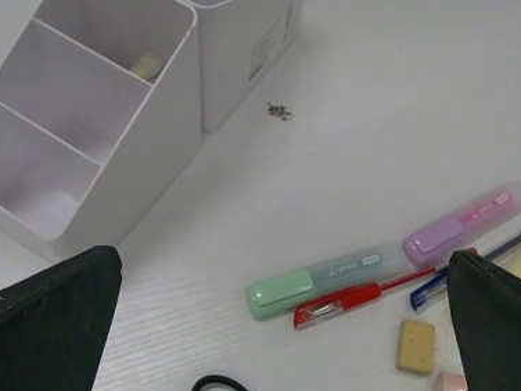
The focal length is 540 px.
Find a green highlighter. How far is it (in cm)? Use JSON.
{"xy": [273, 296], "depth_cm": 36.1}
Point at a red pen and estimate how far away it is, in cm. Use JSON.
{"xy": [351, 298], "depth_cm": 37.3}
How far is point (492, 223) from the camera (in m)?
0.417
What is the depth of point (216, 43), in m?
0.353
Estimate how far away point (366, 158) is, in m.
0.442
